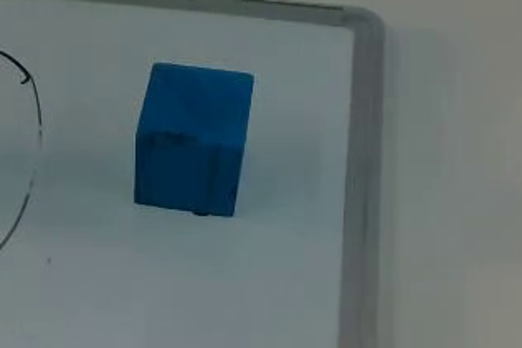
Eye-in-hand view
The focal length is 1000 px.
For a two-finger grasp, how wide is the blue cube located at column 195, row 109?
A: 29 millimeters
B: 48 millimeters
B
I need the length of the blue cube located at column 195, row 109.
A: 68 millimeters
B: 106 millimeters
A
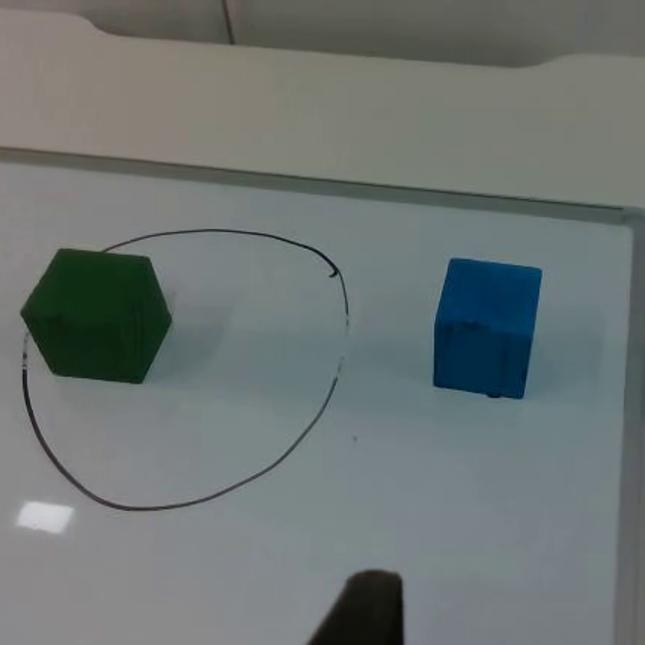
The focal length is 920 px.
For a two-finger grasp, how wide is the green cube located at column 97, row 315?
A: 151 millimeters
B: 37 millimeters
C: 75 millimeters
C
